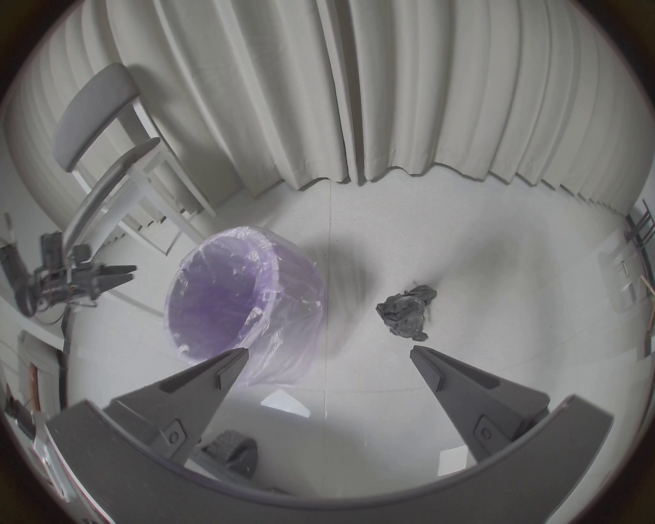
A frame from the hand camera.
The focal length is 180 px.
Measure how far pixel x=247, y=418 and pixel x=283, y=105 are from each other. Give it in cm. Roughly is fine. 86
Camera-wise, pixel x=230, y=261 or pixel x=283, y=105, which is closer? pixel x=230, y=261
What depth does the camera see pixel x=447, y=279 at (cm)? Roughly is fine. 40
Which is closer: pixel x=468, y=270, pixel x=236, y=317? pixel x=236, y=317
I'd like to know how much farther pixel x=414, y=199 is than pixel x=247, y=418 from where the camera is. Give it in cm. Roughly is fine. 24
